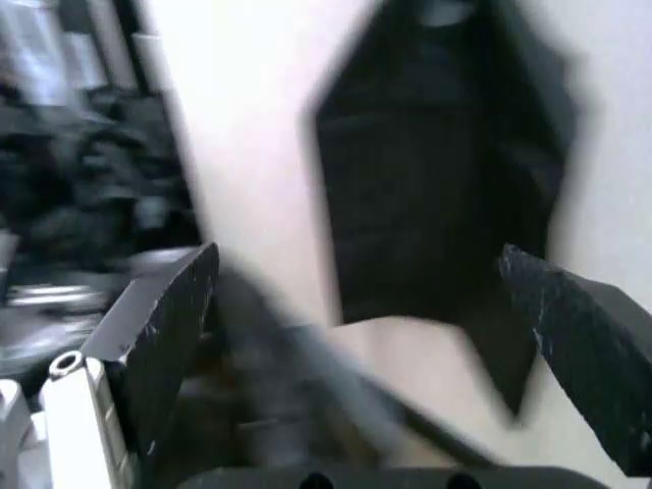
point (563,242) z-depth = 32.8 cm.
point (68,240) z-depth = 75.6 cm.
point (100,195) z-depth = 80.4 cm.
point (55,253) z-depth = 74.3 cm.
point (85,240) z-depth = 76.8 cm.
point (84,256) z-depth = 76.2 cm.
